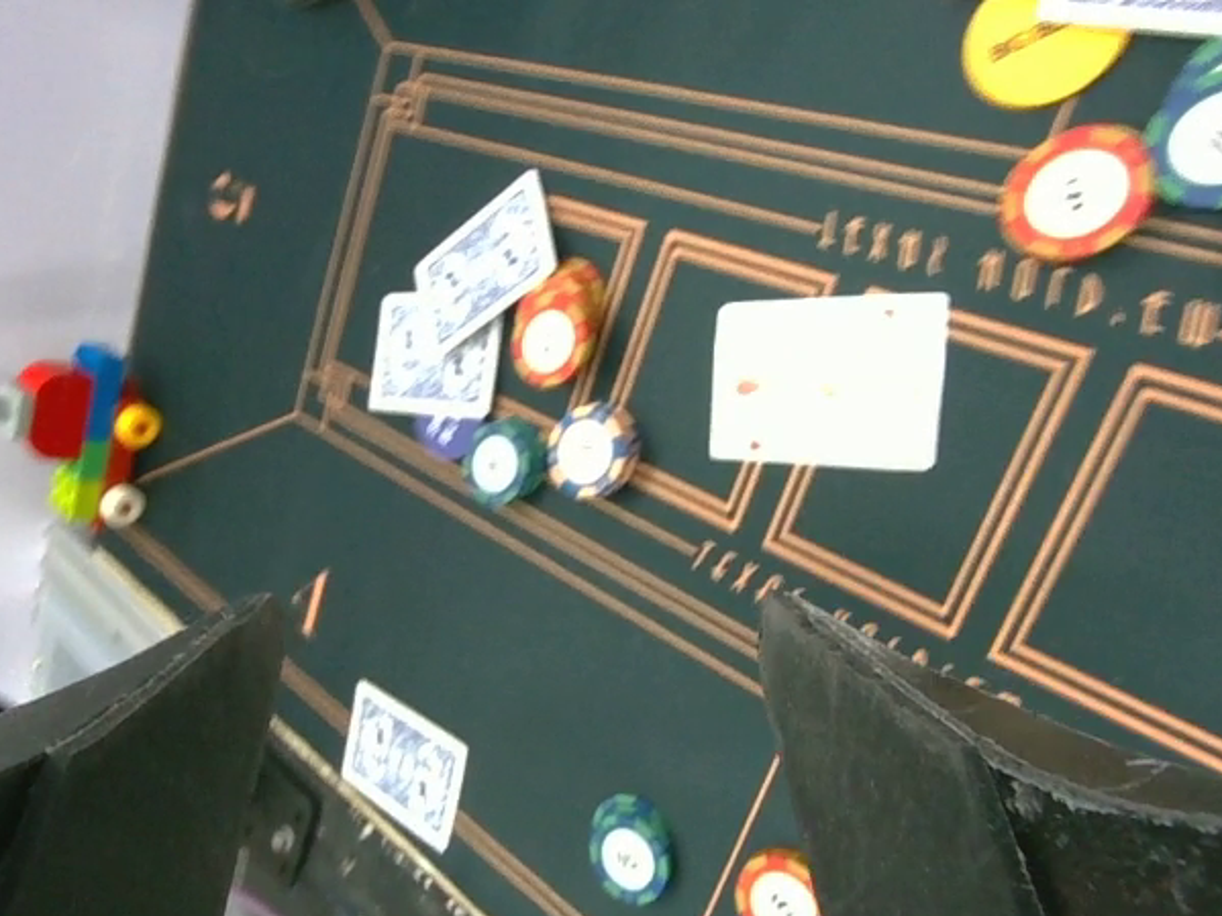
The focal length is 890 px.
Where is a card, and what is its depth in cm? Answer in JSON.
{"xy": [827, 368], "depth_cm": 34.3}
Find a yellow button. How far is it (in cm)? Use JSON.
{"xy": [1031, 62], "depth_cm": 29.3}
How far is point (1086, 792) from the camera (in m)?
0.069
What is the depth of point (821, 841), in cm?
11.8
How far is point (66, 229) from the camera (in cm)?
66.1
